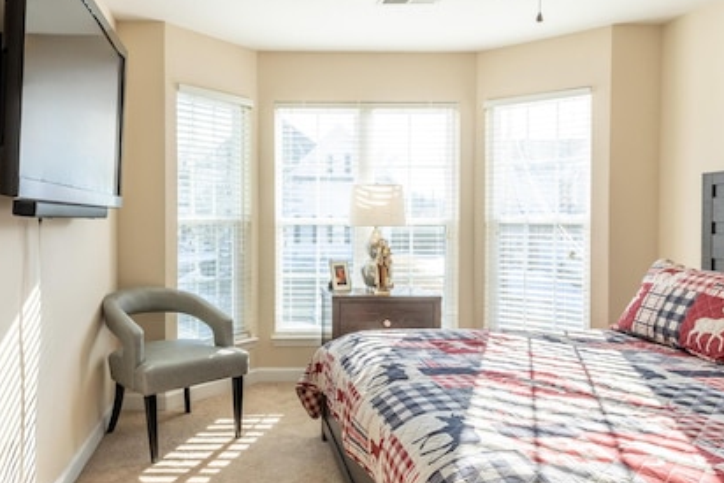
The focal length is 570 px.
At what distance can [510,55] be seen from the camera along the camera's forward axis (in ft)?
13.6

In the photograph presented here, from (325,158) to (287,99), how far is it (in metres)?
0.53

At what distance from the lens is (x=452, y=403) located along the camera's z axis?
1793mm

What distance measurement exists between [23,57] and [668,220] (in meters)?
3.70

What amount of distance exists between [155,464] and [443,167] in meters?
2.80

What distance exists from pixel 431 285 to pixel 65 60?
3.06 meters

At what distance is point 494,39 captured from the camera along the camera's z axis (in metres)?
3.98

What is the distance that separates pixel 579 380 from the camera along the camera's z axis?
6.83ft

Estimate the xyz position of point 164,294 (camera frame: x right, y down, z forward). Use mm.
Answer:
(-1228, 325, 3485)

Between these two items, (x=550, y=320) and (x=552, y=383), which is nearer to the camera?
(x=552, y=383)

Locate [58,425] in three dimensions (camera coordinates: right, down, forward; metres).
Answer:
(-1.34, 0.81, 2.48)

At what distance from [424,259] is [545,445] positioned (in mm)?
2883

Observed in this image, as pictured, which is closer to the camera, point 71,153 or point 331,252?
point 71,153

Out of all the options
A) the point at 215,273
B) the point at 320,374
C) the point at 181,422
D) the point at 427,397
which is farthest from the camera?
the point at 215,273

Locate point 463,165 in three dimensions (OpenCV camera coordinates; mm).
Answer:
(760, -576, 4335)

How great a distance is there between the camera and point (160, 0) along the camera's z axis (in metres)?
3.18

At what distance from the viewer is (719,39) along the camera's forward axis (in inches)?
131

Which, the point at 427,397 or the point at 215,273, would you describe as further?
the point at 215,273

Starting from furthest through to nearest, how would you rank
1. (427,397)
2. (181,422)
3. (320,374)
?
(181,422) → (320,374) → (427,397)

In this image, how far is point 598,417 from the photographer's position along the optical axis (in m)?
1.71

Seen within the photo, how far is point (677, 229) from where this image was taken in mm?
3688

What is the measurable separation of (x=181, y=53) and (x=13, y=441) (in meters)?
2.61

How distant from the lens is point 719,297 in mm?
2489
